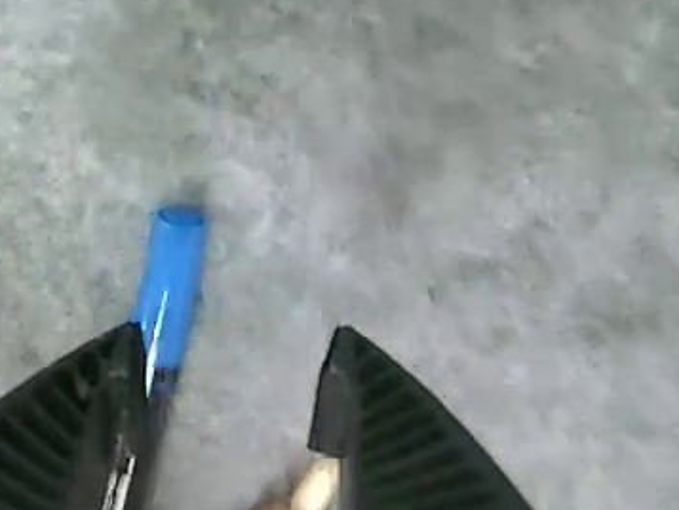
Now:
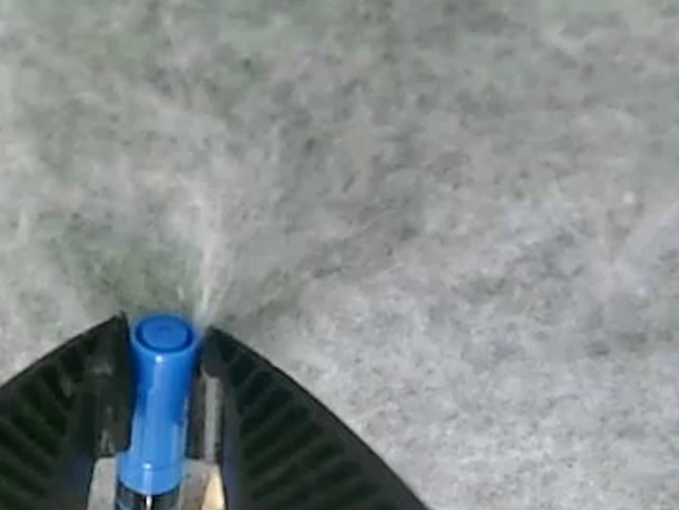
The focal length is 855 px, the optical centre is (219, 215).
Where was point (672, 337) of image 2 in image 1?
[657, 324]
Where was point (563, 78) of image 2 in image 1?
[523, 84]
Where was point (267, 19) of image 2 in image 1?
[274, 39]
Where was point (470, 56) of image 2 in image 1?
[444, 68]
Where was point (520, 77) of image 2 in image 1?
[487, 84]
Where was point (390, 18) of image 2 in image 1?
[376, 40]
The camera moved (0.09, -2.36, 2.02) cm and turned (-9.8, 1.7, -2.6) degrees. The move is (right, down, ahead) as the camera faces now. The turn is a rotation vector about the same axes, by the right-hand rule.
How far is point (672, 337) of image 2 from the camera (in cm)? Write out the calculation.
Same point in image 1: (657, 324)
Lens distortion: small
Corrected for the turn = (657, 324) rotated by (9.8, -1.7, 2.6) degrees = (620, 195)
Shift in y = 195 - 337 = -142 px
Pixels from centre = 195 - 215 = -20 px
Depth = (focal length × move down - pixels from centre × move ahead) / shift = (855 × (-2.36) - (-20) × 2.02) / (-142) = (-2017.8 - (-40.4)) / (-142) = -1977.4 / (-142) = 13.9 cm
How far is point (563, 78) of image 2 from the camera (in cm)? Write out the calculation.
Same point in image 1: (523, 84)
Lens distortion: small
Corrected for the turn = (523, 84) rotated by (9.8, -1.7, 2.6) degrees = (516, -55)
Shift in y = -55 - 78 = -133 px
Pixels from centre = -55 - 215 = -270 px
Depth = (focal length × move down - pixels from centre × move ahead) / shift = (855 × (-2.36) - (-270) × 2.02) / (-133) = (-2017.8 - (-545.4)) / (-133) = -1472.4 / (-133) = 11.1 cm
